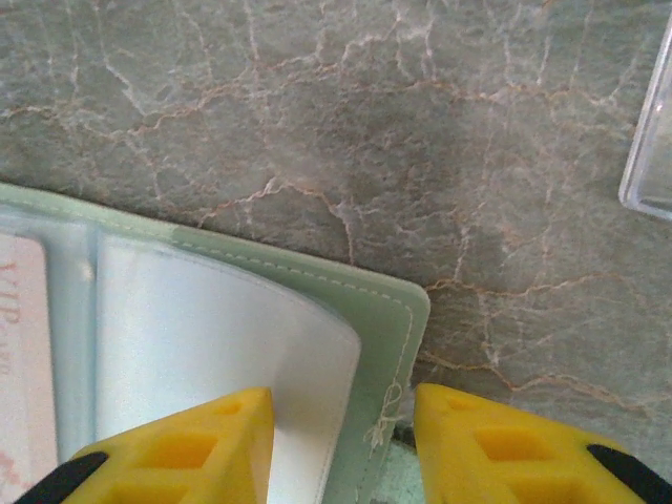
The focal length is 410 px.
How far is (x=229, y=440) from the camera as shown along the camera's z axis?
0.221 feet

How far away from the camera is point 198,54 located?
0.082 metres

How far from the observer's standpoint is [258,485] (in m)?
0.081

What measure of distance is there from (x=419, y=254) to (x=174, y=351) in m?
0.061

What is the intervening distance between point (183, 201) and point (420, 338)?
61mm

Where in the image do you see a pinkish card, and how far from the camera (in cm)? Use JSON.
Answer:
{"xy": [21, 358], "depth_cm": 10.0}

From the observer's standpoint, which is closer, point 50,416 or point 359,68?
point 359,68

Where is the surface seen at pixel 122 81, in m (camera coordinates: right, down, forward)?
(-0.045, -0.035, 0.085)

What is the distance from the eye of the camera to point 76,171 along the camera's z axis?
0.092 meters

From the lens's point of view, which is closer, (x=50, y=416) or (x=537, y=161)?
(x=537, y=161)

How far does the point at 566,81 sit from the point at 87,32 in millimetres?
95

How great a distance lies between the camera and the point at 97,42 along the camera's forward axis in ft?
0.272

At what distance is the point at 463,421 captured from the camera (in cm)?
7.2

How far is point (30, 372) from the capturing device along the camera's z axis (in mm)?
100

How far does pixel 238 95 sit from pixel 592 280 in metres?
0.084

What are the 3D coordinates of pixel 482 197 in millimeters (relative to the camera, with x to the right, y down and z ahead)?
(29, -10, 84)

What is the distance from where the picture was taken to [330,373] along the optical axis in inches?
3.68
